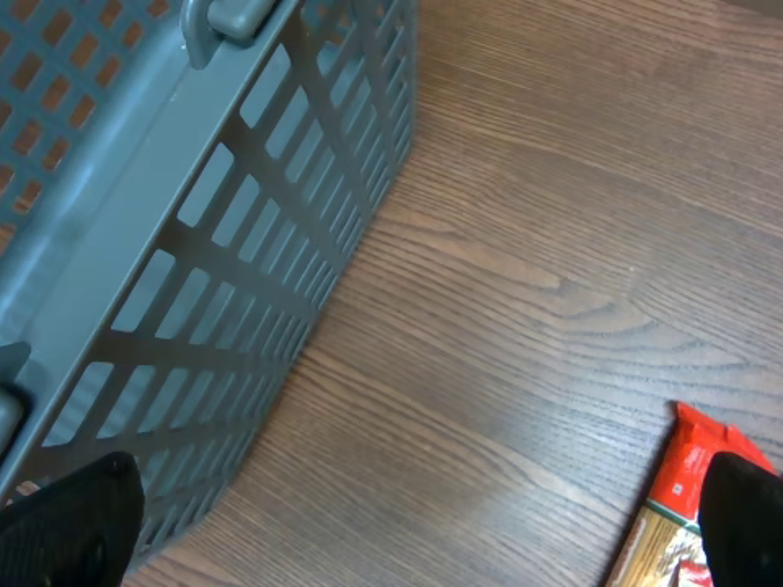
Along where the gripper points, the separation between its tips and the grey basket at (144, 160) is 6.8 cm.
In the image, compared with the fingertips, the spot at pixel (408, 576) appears lower.
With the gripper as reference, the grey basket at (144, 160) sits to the left.
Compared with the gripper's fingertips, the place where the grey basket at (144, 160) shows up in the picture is higher.
